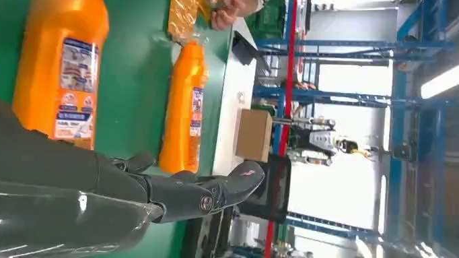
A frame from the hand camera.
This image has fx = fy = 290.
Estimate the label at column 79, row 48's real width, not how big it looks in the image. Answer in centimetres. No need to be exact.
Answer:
4 centimetres
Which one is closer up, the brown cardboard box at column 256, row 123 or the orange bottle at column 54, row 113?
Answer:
the orange bottle
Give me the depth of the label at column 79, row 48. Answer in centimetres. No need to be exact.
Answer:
29 centimetres
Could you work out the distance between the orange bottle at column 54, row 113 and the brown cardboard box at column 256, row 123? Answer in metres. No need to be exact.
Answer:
1.08 metres
